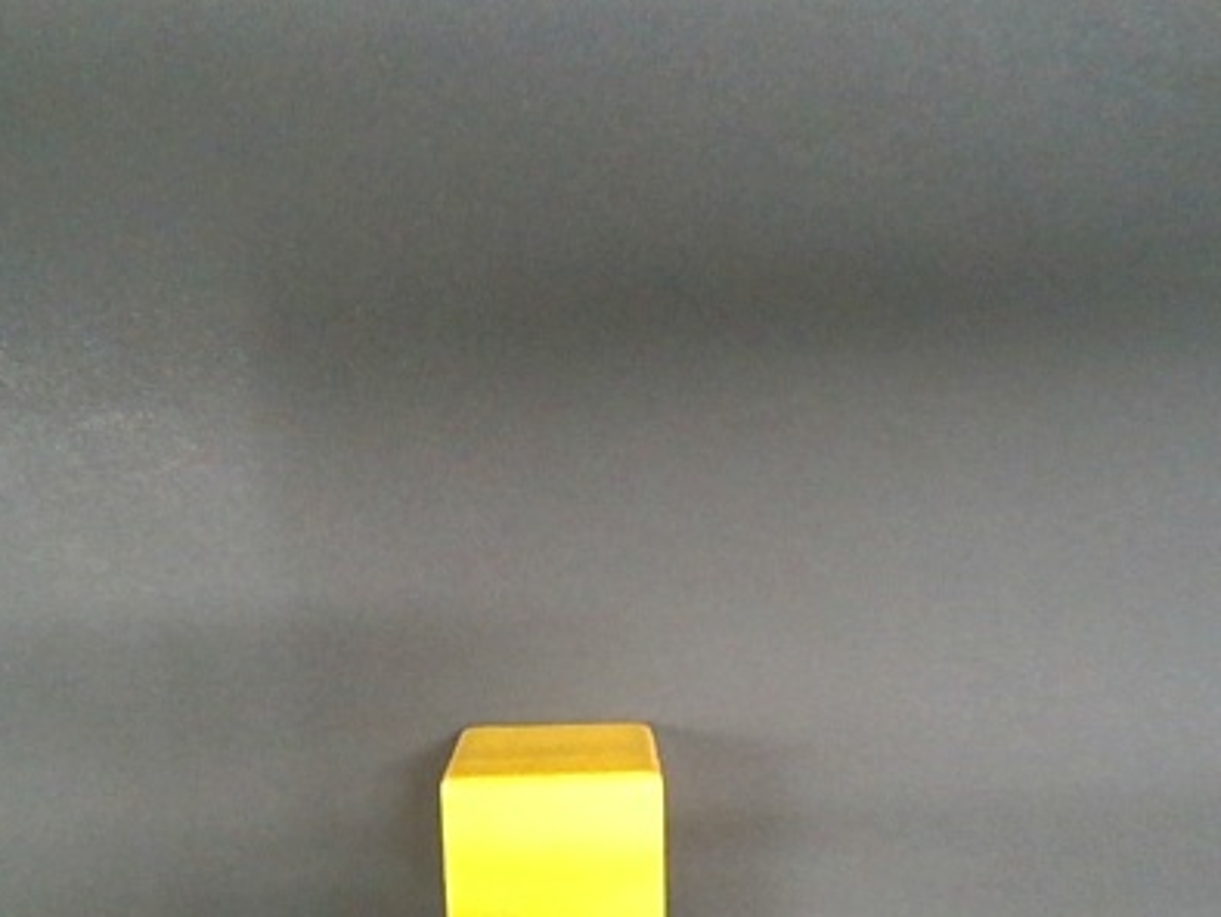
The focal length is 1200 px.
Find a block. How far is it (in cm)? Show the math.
Position in the image: (556, 853)
Edges: (443, 857), (669, 851)
Apparent span = √((669 − 443)² + (857 − 851)²) = 226 px
Real span ≈ 5.1 cm
Distance from the camera = focal length × real span / apparent span = 1200 × 5.1 / 226 = 27.1 cm
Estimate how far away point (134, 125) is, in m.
0.294
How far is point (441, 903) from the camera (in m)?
0.325
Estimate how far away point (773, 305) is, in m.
0.302
